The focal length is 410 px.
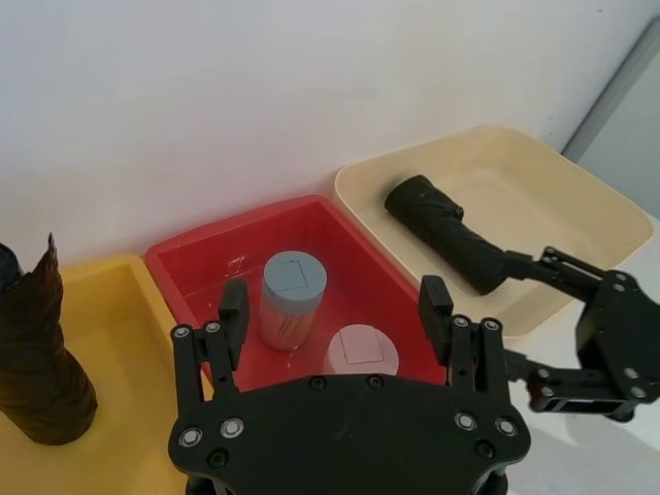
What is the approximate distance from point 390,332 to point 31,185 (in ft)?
0.979

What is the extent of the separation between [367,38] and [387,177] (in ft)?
0.588

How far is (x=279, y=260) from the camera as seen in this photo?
32.5 cm

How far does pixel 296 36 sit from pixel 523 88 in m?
0.400

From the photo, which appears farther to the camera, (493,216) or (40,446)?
(493,216)

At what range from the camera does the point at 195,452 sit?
0.094m

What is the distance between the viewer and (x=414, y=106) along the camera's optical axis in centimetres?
44.7

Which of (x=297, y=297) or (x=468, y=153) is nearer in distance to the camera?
(x=297, y=297)

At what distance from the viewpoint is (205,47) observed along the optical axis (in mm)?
270

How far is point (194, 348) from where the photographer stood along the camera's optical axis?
142 mm

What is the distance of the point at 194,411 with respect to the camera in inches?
4.08

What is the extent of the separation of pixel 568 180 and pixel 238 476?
0.590 metres

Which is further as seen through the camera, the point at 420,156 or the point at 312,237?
the point at 420,156

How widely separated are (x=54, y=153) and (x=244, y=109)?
0.135 m

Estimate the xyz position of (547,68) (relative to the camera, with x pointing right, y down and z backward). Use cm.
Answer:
(30.7, -26.1, -57.1)

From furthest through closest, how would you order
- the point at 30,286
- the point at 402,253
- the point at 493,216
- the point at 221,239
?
the point at 493,216
the point at 402,253
the point at 221,239
the point at 30,286

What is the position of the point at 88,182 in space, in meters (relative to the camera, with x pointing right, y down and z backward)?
(-0.169, -0.049, -0.282)

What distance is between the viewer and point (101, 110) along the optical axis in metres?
0.257

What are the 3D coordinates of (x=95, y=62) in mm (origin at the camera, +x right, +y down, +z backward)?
(-139, -112, -237)

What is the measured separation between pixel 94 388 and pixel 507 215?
0.521 metres

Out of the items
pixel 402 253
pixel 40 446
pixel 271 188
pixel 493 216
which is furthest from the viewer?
pixel 493 216

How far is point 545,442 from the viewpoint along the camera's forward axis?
34.9 cm

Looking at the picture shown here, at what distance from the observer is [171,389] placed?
1.053 feet
